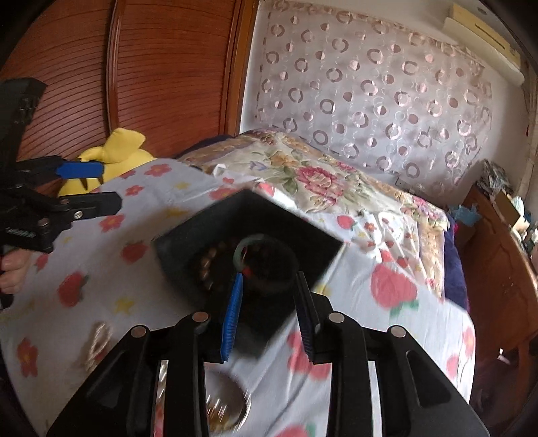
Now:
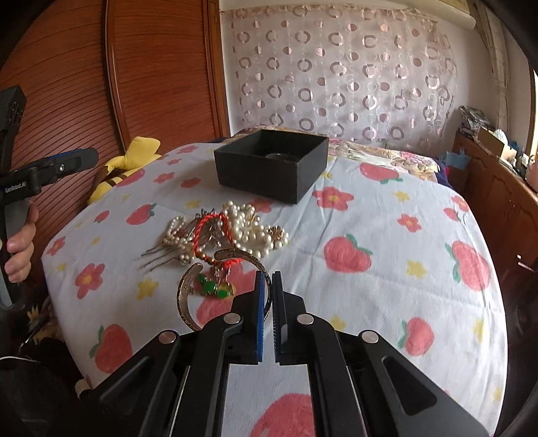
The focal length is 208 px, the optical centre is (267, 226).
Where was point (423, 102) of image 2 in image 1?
[448, 145]
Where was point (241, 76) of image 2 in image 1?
[265, 70]
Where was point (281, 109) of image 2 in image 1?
[298, 115]
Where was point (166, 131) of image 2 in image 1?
[160, 119]
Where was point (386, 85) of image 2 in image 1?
[415, 118]
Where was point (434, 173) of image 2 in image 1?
[443, 232]
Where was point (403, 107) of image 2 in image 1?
[426, 145]
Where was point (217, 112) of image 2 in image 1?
[226, 106]
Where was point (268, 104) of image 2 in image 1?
[286, 106]
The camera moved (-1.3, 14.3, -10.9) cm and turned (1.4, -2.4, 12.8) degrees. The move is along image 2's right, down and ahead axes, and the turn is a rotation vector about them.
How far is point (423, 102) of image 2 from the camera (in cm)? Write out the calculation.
Same point in image 1: (448, 145)
Lens distortion: too large to triangulate
Depth by eye ~ 125.2 cm
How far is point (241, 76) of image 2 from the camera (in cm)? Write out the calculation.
Same point in image 1: (265, 70)
Lens distortion: too large to triangulate
Depth by eye ~ 181.0 cm
